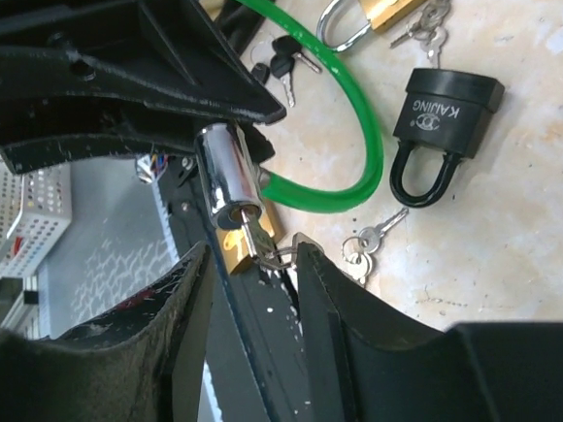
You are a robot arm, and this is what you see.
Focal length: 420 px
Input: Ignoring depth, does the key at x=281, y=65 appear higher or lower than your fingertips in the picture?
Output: Higher.
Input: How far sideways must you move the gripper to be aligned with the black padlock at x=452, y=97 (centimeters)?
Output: 11.5cm to the right.
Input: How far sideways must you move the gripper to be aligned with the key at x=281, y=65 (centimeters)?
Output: 1.7cm to the right.
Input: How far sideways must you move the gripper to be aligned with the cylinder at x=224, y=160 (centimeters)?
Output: 1.3cm to the left.
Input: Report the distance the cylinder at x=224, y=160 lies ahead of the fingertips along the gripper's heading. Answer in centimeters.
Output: Approximately 3.3cm.
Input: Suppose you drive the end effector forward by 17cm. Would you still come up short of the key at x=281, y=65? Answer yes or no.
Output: Yes.
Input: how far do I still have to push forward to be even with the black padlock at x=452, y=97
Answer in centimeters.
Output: Approximately 12.5cm.
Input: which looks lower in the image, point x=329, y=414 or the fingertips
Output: Point x=329, y=414.
